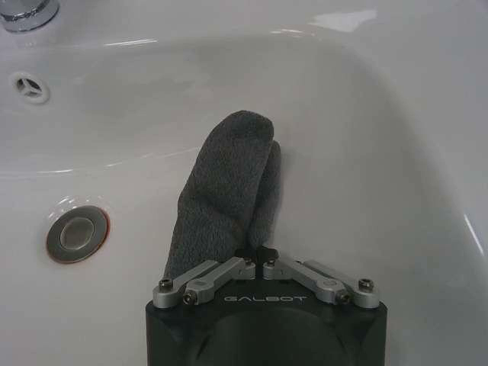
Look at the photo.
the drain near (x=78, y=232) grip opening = 5.8 centimeters
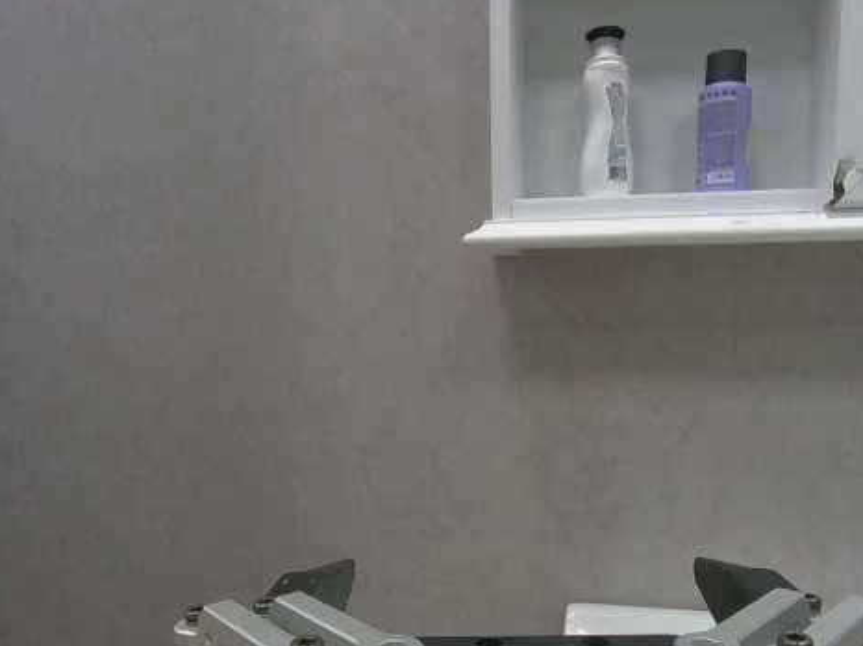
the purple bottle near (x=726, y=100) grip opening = 4.0 centimeters
